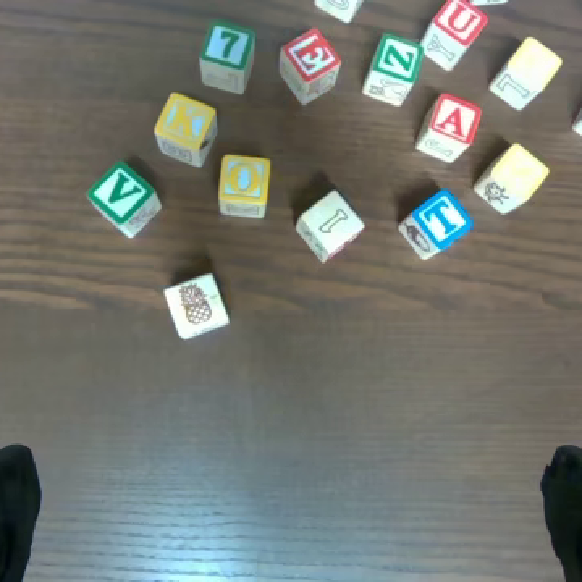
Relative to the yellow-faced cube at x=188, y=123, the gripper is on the right.
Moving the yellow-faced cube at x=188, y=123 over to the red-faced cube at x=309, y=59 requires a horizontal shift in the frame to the right.
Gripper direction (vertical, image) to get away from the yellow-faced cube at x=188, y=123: down.
